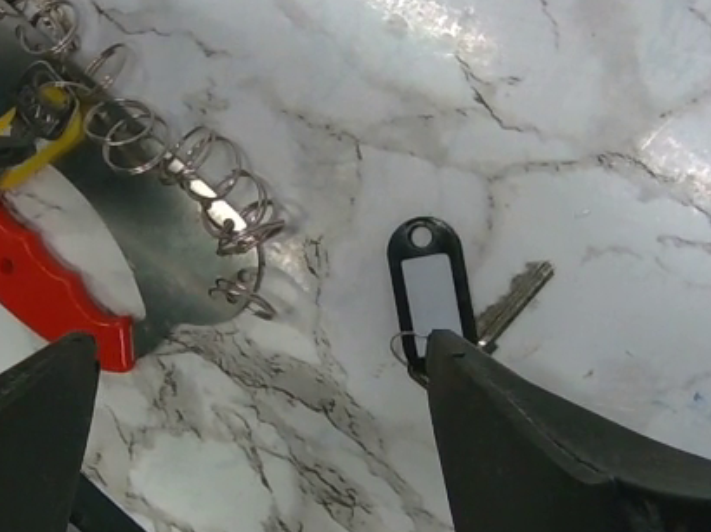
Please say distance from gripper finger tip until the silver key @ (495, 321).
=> Approximately 8.5 cm
